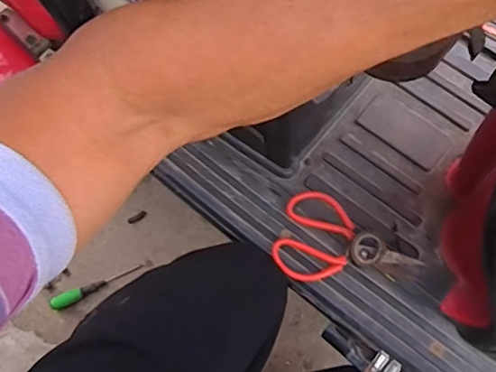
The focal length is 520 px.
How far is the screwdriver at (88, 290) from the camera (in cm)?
94.2
